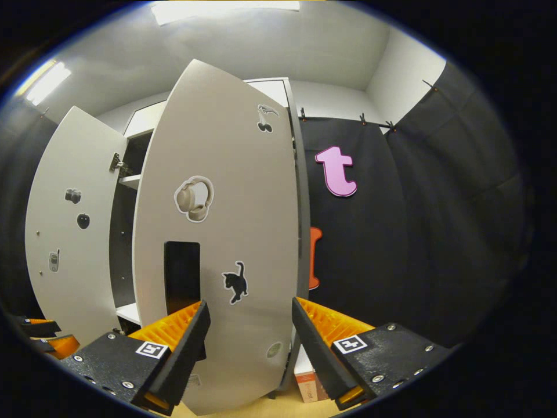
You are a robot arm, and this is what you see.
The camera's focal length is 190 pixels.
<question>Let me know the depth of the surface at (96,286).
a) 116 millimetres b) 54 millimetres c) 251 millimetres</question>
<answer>c) 251 millimetres</answer>
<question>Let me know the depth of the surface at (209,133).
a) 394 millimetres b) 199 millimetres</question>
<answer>b) 199 millimetres</answer>
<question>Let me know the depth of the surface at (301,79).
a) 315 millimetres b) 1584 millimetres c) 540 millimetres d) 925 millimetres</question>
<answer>b) 1584 millimetres</answer>
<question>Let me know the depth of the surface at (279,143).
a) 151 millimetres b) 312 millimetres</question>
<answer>b) 312 millimetres</answer>
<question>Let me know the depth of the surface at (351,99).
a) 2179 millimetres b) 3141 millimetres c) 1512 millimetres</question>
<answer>c) 1512 millimetres</answer>
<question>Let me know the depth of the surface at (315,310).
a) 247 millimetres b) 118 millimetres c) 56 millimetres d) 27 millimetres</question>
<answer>b) 118 millimetres</answer>
